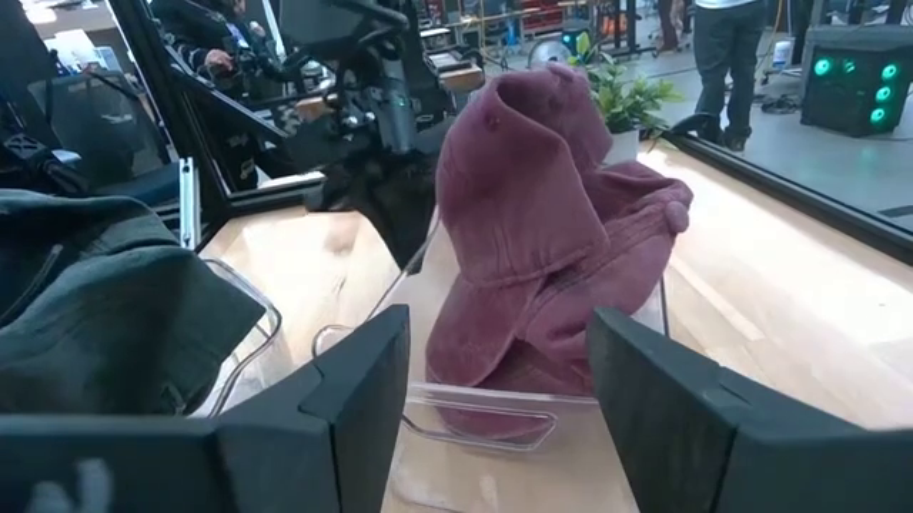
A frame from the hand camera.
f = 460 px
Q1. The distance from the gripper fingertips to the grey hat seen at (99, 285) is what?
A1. about 8 in

